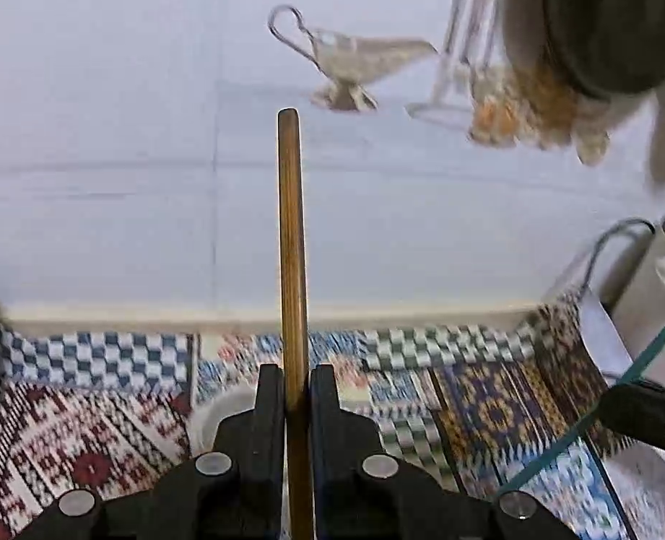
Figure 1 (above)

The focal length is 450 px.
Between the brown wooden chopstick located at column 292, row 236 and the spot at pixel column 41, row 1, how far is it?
About 271 mm.
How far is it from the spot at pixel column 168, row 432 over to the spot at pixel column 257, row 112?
About 276 mm.
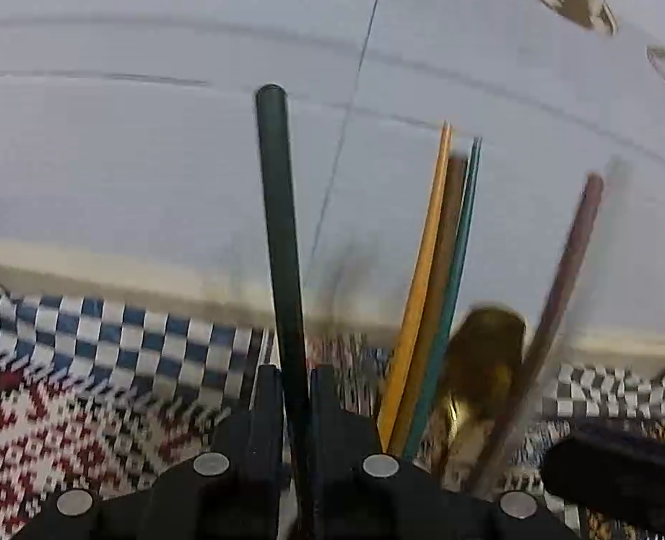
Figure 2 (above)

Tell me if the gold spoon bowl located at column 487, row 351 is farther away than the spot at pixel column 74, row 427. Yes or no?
No.
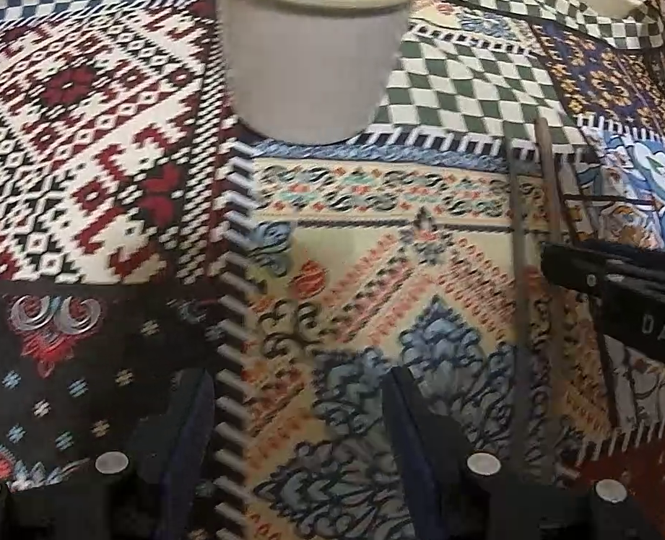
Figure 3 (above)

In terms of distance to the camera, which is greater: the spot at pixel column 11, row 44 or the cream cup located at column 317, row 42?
The spot at pixel column 11, row 44.
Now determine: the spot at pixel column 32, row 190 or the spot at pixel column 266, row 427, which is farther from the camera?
The spot at pixel column 32, row 190.
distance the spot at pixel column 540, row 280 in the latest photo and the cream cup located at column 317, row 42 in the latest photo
About 144 mm.
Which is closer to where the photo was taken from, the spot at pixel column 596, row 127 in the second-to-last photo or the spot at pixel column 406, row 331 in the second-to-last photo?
The spot at pixel column 406, row 331 in the second-to-last photo.
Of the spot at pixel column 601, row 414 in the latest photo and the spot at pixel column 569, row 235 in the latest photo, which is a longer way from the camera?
The spot at pixel column 569, row 235 in the latest photo.
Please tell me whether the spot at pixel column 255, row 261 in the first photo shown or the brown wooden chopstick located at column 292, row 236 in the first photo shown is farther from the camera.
The spot at pixel column 255, row 261 in the first photo shown.
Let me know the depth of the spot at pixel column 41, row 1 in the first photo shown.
About 217 mm.
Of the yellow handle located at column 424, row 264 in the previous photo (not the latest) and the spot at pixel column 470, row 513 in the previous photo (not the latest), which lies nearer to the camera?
The spot at pixel column 470, row 513 in the previous photo (not the latest).
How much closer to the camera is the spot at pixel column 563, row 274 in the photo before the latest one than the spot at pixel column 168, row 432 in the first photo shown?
212 mm.
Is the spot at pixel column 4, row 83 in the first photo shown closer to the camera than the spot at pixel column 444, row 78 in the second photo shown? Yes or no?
No.
